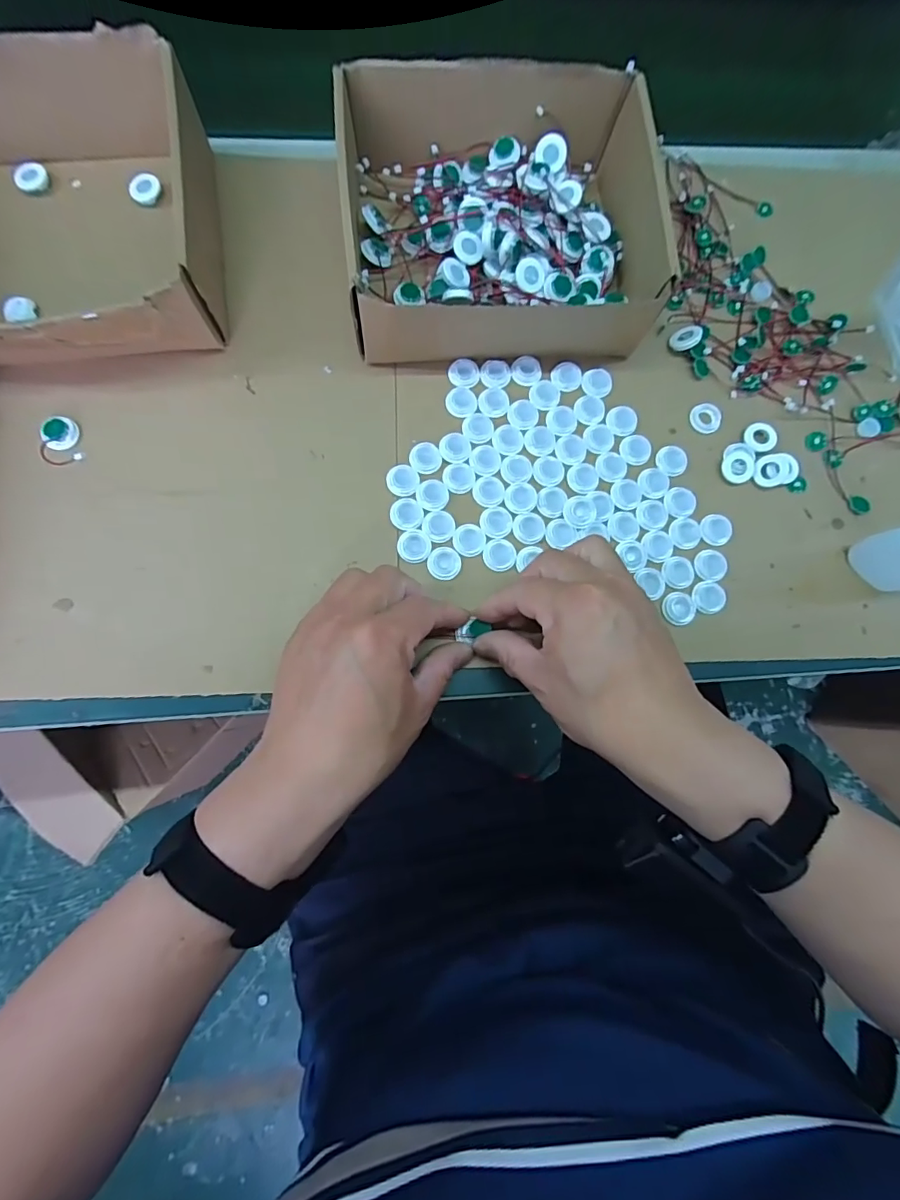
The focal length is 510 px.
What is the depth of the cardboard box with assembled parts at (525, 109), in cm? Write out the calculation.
Edge pixels: (341, 220), (672, 220)
Actual span ≈ 23.4 cm
Apparent span = 672 - 341 = 331 px
Depth = focal length * actual span / apparent span = 510 * 23.4 / 331 = 36.1 cm
